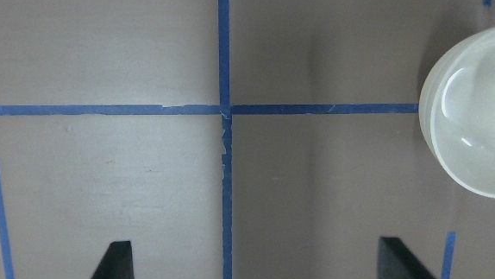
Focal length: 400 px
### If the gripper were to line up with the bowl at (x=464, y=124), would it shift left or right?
For the bowl at (x=464, y=124), it's right.

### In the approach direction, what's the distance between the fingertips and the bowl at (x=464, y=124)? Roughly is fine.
The bowl at (x=464, y=124) is 24 cm ahead.

